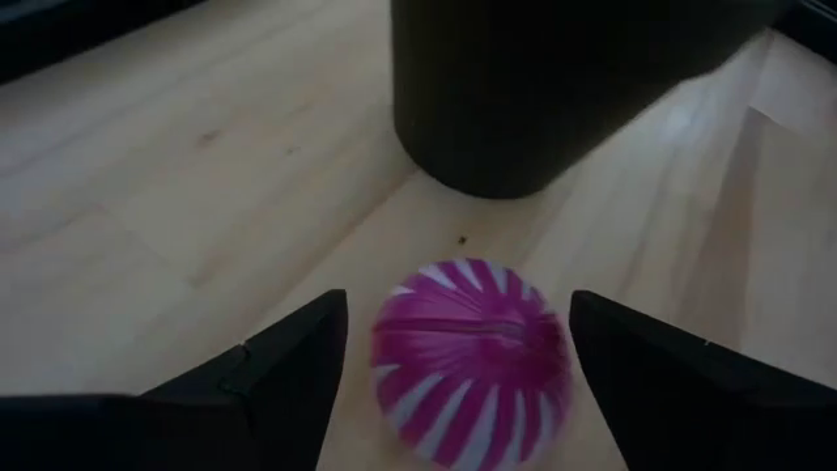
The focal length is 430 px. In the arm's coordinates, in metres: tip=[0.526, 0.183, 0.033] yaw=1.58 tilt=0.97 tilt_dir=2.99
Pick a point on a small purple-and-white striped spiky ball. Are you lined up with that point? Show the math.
Small purple-and-white striped spiky ball: at (471, 360)
Where the gripper would land if lowered straight down: (460, 313)
Offset right in the image: about 0.000 m
Offset up in the image: about -0.015 m
Image right, in the arm's axes = (cos(yaw), sin(yaw)) = (cos(1.58), sin(1.58)) = (-0.009, 1.000)
Image up, in the arm's axes = (-sin(yaw), cos(yaw)) = (-1.000, -0.009)
Move = offset right * image right + offset up * image up = 0.000 * (-0.009, 1.000) + (-0.015) * (-1.000, -0.009) = (0.015, 0.000) m
Target = tip + move = (0.526, 0.183) + (0.015, 0.000) = (0.541, 0.183) m
Length of the move = sqrt(0.015^2 + 0.000^2) = 0.015 m
Lined up (within 0.02 m)? 0.015 < 0.02, so yes
